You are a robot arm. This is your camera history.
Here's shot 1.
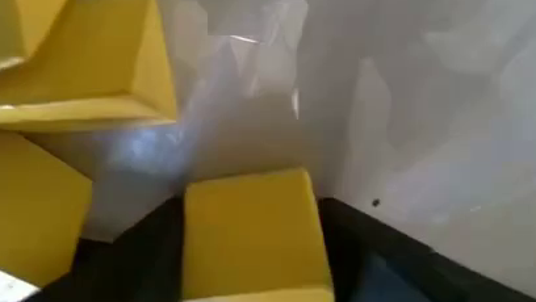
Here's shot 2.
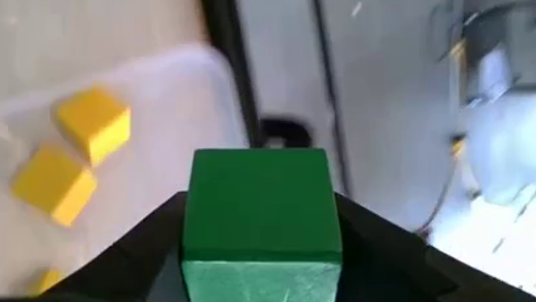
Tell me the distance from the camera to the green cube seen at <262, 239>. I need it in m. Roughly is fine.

Approx. 0.08 meters.

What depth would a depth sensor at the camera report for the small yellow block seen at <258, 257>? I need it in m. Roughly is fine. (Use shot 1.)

Approx. 0.09 meters.

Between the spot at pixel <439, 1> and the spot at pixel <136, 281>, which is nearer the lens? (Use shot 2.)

The spot at pixel <136, 281>.

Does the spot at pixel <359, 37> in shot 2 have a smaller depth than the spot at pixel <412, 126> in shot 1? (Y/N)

N.

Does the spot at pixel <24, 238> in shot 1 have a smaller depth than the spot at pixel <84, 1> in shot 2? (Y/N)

Y.

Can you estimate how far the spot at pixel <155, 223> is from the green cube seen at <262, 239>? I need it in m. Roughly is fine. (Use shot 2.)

Approx. 0.02 meters.

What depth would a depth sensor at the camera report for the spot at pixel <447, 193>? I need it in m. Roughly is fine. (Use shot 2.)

Approx. 2.76 meters.

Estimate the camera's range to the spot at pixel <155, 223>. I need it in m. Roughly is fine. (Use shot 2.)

Approx. 0.08 meters.

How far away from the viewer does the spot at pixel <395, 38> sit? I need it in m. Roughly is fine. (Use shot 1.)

Approx. 0.08 meters.

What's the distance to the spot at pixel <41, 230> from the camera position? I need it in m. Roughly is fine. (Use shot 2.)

Approx. 0.23 meters.

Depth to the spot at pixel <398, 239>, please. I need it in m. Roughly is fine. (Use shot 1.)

Approx. 0.08 meters.

